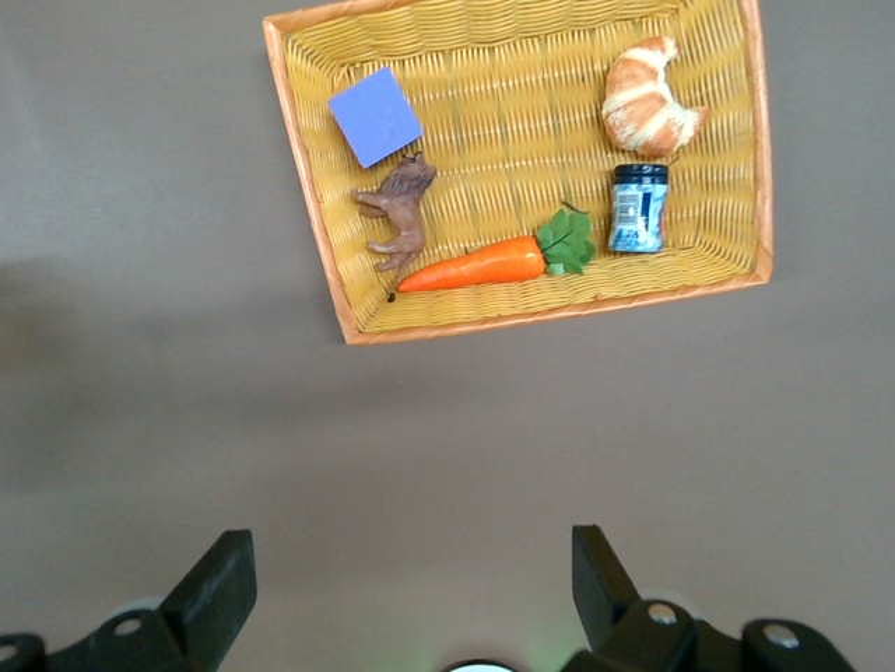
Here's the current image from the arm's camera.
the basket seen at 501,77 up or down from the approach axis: up
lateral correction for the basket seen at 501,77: right
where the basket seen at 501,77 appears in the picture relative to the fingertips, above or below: above
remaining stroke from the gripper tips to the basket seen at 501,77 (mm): 363
